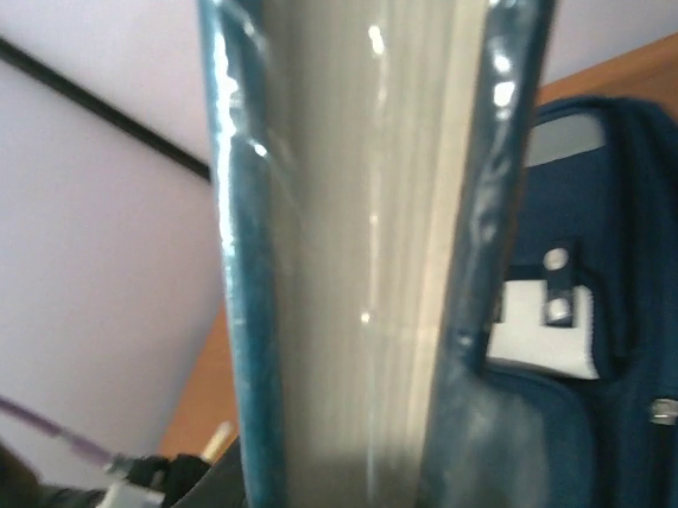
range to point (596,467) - 10.2 inches
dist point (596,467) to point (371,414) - 10.1 inches
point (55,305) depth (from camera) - 34.9 inches
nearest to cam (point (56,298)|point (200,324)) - Point (56,298)
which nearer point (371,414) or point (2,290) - Point (371,414)
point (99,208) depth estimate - 37.4 inches
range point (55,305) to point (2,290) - 3.5 inches
